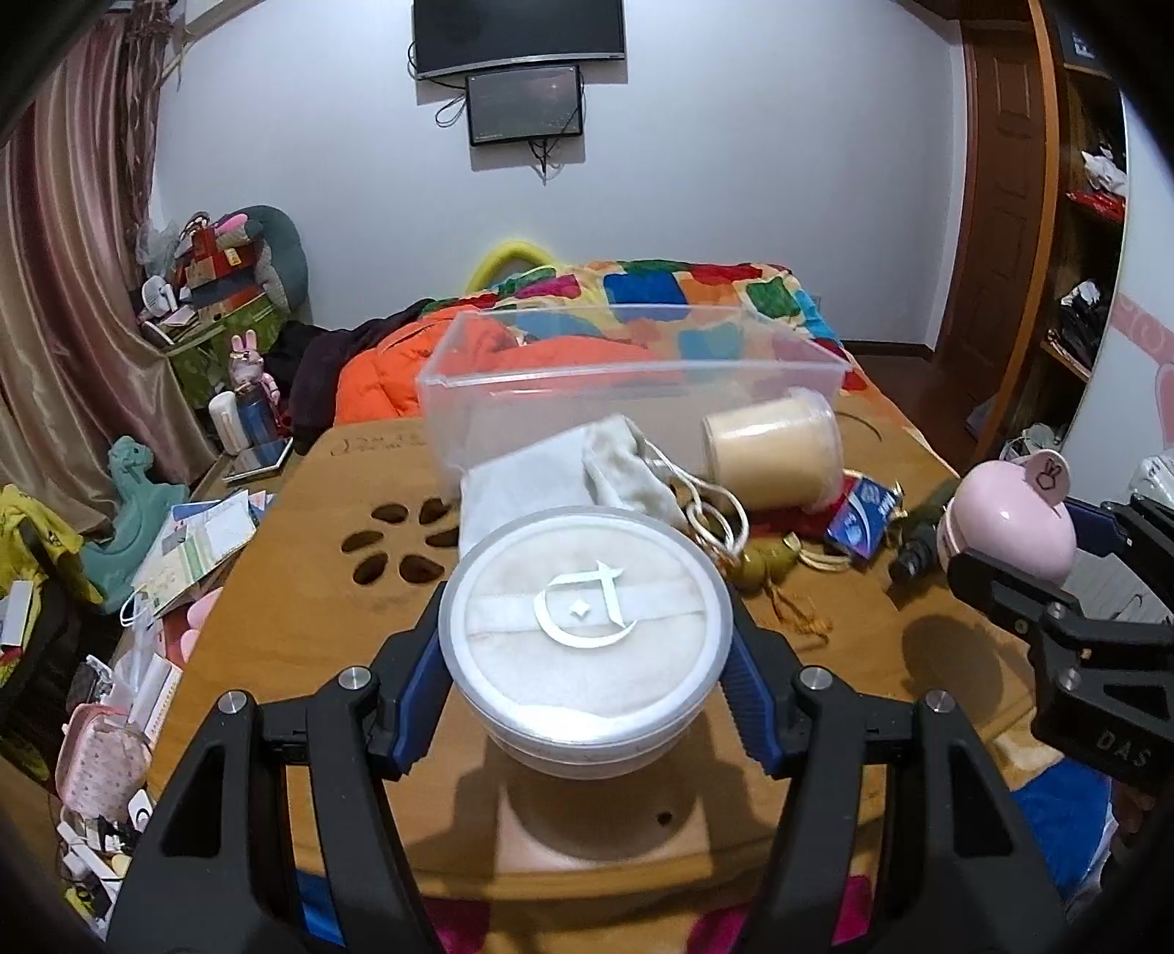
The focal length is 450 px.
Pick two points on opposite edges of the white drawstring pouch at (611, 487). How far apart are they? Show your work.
Physical size ≈ 12.8 cm
Edge pixels: (461, 485), (723, 489)
Apparent size = √((723 − 461)² + (489 − 485)²) = 262 px
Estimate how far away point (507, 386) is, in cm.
22.4
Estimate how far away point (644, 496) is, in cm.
17.0
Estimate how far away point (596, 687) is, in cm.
7.8
